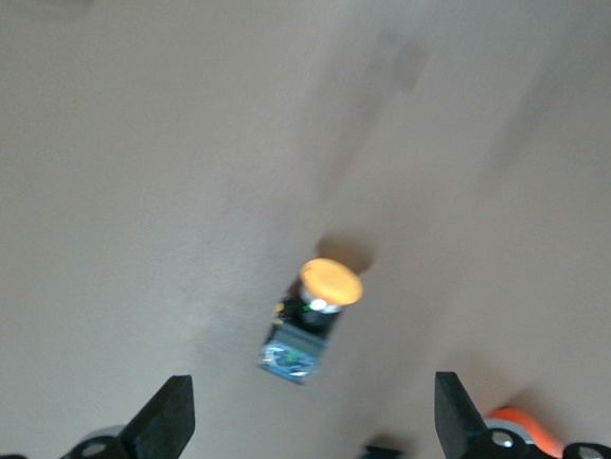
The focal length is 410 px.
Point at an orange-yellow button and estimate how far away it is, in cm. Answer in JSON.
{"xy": [328, 279], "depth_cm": 24.7}
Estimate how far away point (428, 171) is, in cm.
24.6
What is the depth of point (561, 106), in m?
0.232
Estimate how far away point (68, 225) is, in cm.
26.7
